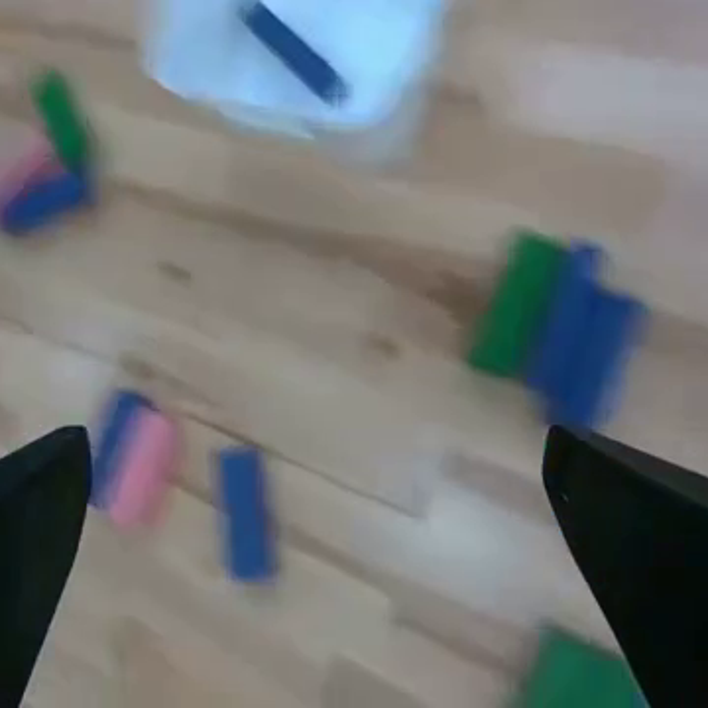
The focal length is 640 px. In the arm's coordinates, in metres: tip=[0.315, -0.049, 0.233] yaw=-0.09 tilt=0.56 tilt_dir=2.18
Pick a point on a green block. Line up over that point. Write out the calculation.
Green block: pixel (508, 325)
Going straight down, the gripper lands at: (466, 411)
Gap right in the picture ≈ 0.022 m
Gap up in the picture ≈ 0.044 m
Picture right, in the arm's axes = (cos(yaw), sin(yaw)) = (cos(-0.09), sin(-0.09)) = (0.996, -0.090)
Picture up, in the arm's axes = (-sin(yaw), cos(yaw)) = (0.090, 0.996)
Move = gap right × picture right + gap up × picture up = 0.022 × (0.996, -0.090) + 0.044 × (0.090, 0.996) = (0.026, 0.042) m
Goal = tip + move = (0.315, -0.049) + (0.026, 0.042) = (0.341, -0.007) m
Length of the move = √(0.026² + 0.042²) = 0.049 m
Already lined up (within 0.02 m)? 0.049 ≥ 0.02, so no
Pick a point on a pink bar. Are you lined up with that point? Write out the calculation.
Pink bar: pixel (146, 465)
Going straight down, the gripper lands at: (466, 411)
Gap right in the picture ≈ -0.189 m
Gap up in the picture ≈ -0.035 m
Picture right, in the arm's axes = (cos(yaw), sin(yaw)) = (cos(-0.09), sin(-0.09)) = (0.996, -0.090)
Picture up, in the arm's axes = (-sin(yaw), cos(yaw)) = (0.090, 0.996)
Move = gap right × picture right + gap up × picture up = -0.189 × (0.996, -0.090) + (-0.035) × (0.090, 0.996) = (-0.191, -0.018) m
Goal = tip + move = (0.315, -0.049) + (-0.191, -0.018) = (0.124, -0.067) m
Length of the move = √((-0.191)² + (-0.018)²) = 0.192 m
Lined up (within 0.02 m)? 0.192 ≥ 0.02, so no
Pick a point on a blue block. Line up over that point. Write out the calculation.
Blue block: pixel (242, 472)
Going straight down, the gripper lands at: (466, 411)
Gap right in the picture ≈ -0.124 m
Gap up in the picture ≈ -0.037 m
Picture right, in the arm's axes = (cos(yaw), sin(yaw)) = (cos(-0.09), sin(-0.09)) = (0.996, -0.090)
Picture up, in the arm's axes = (-sin(yaw), cos(yaw)) = (0.090, 0.996)
Move = gap right × picture right + gap up × picture up = -0.124 × (0.996, -0.090) + (-0.037) × (0.090, 0.996) = (-0.127, -0.026) m
Goal = tip + move = (0.315, -0.049) + (-0.127, -0.026) = (0.188, -0.075) m
Length of the move = √((-0.127)² + (-0.026)²) = 0.130 m
Already lined up (within 0.02 m)? 0.130 ≥ 0.02, so no
